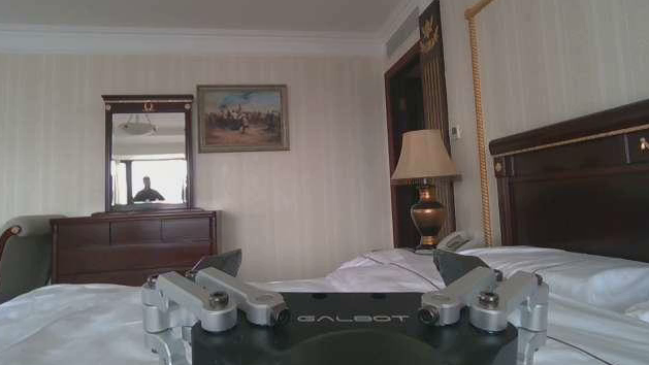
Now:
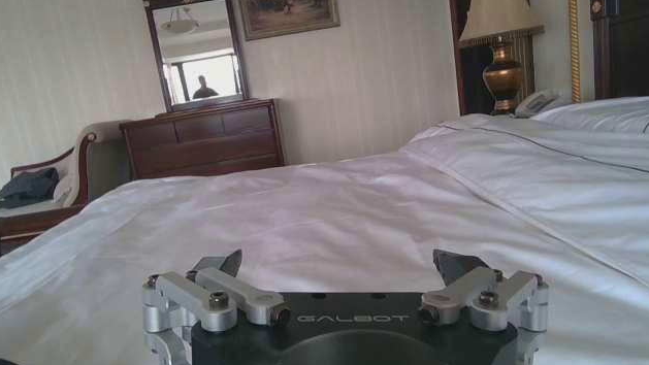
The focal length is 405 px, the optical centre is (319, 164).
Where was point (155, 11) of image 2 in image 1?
[115, 114]
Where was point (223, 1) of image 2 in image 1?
[183, 115]
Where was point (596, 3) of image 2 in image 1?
[498, 164]
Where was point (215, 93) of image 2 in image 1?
[158, 196]
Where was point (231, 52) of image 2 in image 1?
[183, 157]
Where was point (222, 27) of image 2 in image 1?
[178, 133]
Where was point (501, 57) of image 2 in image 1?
[426, 197]
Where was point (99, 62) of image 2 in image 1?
[45, 154]
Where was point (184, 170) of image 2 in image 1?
[109, 275]
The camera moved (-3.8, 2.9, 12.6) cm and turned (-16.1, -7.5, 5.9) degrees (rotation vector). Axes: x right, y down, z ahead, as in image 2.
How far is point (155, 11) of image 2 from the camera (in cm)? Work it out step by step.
Same point in image 1: (115, 114)
Lens distortion: small
Without the rotation = (115, 114) rotated by (16.1, 7.5, -5.9) degrees = (157, 17)
Disparity in y = 17 - 11 = 6 px, too small to triangulate
Estimated depth ~ 326.8 cm
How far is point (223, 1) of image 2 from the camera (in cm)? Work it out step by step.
Same point in image 1: (183, 115)
Lens distortion: small
Without the rotation = (183, 115) rotated by (16.1, 7.5, -5.9) degrees = (222, 9)
Disparity in y = 9 - 1 = 8 px, too small to triangulate
Estimated depth ~ 327.9 cm
